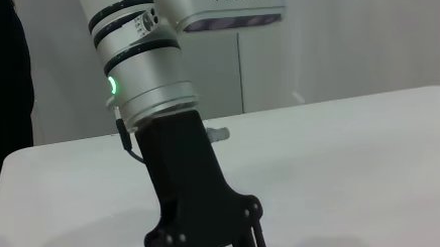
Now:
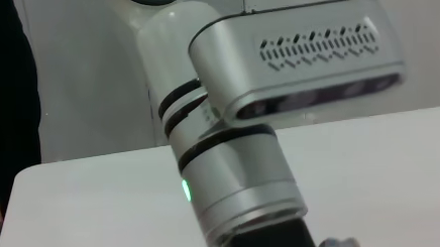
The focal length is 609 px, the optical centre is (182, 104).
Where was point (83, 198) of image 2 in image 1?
[75, 176]
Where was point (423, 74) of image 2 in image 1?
[411, 58]
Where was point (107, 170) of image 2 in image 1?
[99, 150]
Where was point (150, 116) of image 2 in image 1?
hidden
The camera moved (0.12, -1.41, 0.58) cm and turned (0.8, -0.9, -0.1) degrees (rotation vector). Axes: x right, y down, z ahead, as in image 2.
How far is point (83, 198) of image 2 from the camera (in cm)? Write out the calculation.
In image 1: (75, 176)
Lens distortion: small
Without the rotation = (75, 176) rotated by (-0.8, 0.9, 0.1) degrees = (85, 184)
Shift in y = 184 − 198 = -14 px
Pixels from centre = 184 − 104 = 80 px
Depth = (focal length × move down − pixels from centre × move ahead) ÷ shift = (609 × (-1.41) − 80 × 0.58) ÷ (-14) = (-858.69 − 46.4) ÷ (-14) = -905.09 ÷ (-14) = 64.6 cm
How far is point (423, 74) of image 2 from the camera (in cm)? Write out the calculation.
In image 1: (411, 58)
Lens distortion: small
Without the rotation = (411, 58) rotated by (-0.8, 0.9, 0.1) degrees = (422, 67)
Shift in y = 67 − 74 = -7 px, too small to triangulate
Estimated depth ≈ 113.7 cm
